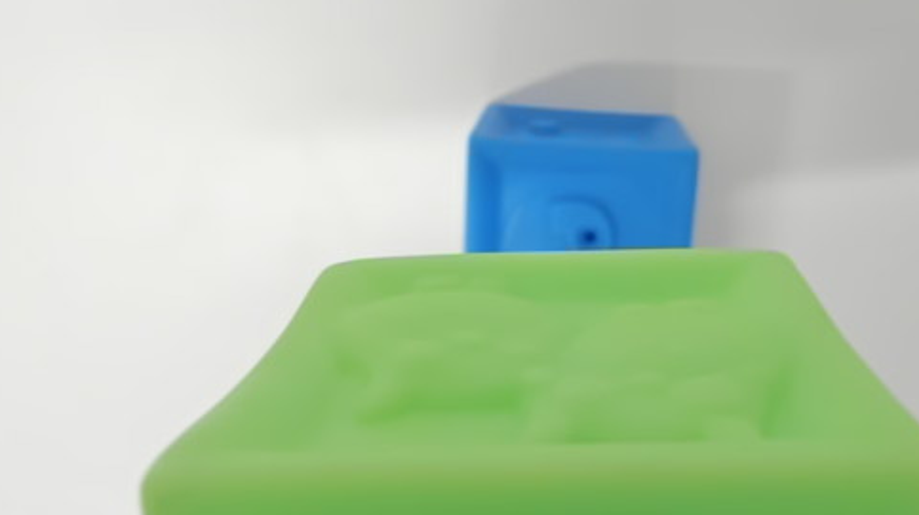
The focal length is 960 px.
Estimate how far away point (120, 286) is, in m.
0.29
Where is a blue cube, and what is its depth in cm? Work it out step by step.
Location: (558, 177)
Edge pixels: (468, 177), (694, 184)
Size in the image = √((694 − 468)² + (184 − 177)²) = 226 px
Real size ≈ 5.2 cm
Distance = focal length × real size / size in the image = 960 × 5.2 / 226 = 22.1 cm
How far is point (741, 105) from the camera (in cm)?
26.7
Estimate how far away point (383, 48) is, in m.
0.27
